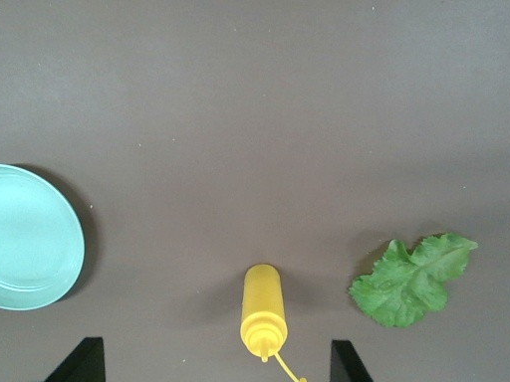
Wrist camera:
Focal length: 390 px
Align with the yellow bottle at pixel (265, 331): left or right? That's right.
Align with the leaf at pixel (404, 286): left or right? That's right.
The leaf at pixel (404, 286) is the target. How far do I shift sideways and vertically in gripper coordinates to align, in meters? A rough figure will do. The gripper should go 0.22 m right and 0.08 m down.
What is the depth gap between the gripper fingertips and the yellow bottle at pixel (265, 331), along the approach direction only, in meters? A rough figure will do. 0.20 m along the approach axis.
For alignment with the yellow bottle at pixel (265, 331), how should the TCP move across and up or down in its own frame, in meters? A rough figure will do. You'd move 0.03 m right and 0.08 m down.
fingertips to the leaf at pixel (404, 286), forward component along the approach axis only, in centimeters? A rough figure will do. Still 33 cm.
